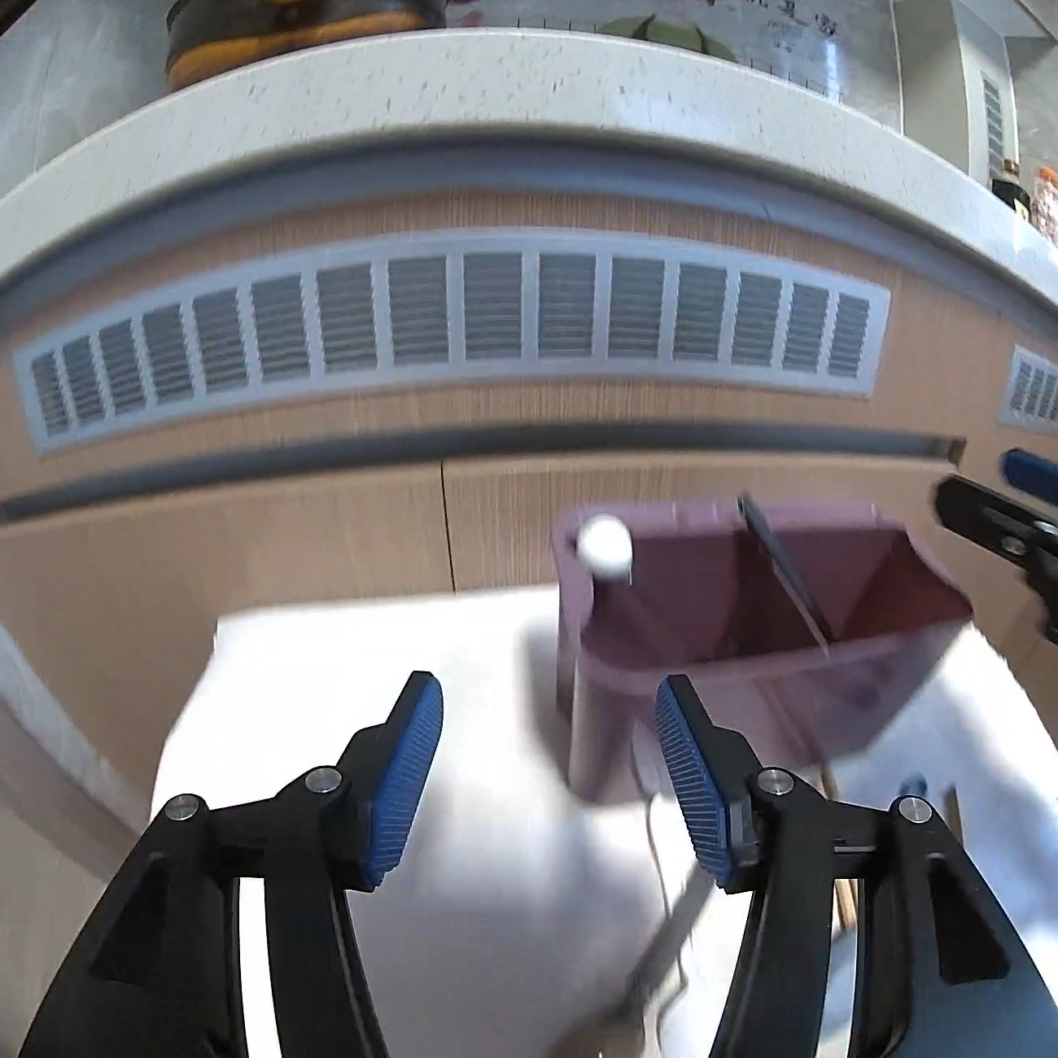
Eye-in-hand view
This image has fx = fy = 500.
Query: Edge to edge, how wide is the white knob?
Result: 0.8in
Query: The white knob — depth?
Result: 7.3in
